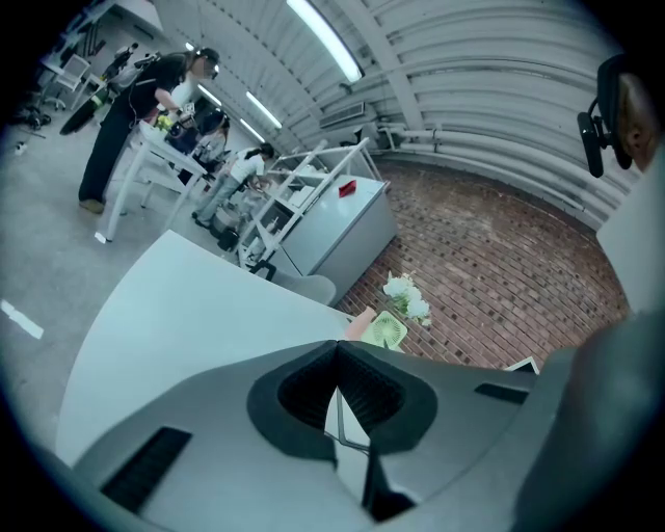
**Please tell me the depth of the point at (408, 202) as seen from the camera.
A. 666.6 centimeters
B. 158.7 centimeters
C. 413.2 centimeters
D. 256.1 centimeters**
B

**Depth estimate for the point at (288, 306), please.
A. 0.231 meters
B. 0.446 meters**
B

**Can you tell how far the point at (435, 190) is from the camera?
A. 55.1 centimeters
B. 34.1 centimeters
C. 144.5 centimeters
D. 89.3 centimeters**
C

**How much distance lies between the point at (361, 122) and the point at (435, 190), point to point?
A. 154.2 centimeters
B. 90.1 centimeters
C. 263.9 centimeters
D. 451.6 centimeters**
A

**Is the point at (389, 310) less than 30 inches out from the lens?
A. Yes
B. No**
B

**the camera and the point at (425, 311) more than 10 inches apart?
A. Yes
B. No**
A

